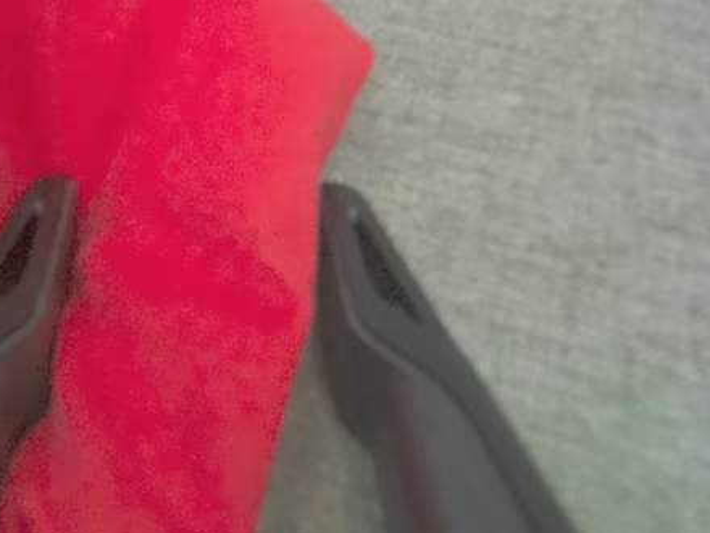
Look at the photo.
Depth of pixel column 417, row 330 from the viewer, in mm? 85 mm
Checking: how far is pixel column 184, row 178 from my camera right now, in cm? 8.8 cm
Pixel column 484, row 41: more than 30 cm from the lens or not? no
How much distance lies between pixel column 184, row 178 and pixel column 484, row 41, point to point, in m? 0.050 m
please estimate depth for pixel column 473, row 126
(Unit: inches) 4.2 in
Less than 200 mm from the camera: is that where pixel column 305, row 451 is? yes
